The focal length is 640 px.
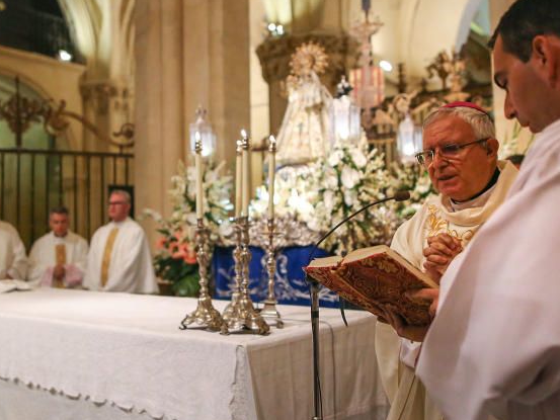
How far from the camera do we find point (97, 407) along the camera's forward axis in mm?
2930

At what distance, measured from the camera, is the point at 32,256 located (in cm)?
704

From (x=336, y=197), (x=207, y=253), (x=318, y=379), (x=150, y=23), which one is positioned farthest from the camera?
(x=150, y=23)

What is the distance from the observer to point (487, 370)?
1192 millimetres

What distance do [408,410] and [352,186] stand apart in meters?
2.84

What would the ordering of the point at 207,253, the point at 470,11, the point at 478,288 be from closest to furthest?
the point at 478,288
the point at 207,253
the point at 470,11

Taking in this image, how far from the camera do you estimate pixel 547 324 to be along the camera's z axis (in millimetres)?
1137

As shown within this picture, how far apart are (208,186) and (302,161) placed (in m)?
1.11

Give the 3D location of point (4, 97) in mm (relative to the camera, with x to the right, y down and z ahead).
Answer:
(-7283, -2974, 16222)

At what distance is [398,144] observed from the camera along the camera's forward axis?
8.92 m

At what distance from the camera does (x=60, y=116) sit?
9.92 m

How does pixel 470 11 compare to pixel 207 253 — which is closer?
pixel 207 253

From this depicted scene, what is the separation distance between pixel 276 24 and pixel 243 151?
11725 millimetres

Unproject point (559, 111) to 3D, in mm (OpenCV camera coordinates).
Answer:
(553, -198, 1362)

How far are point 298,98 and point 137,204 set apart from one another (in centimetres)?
259

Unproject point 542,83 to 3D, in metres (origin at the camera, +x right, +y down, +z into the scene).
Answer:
(0.52, -0.26, 1.36)

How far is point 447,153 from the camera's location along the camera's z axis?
7.41 ft

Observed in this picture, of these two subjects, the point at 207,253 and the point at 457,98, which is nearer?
the point at 207,253

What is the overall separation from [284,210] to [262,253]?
1.77 feet

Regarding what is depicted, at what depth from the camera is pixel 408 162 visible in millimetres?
6966

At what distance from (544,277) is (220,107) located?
22.4 feet

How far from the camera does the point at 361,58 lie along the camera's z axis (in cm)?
1319
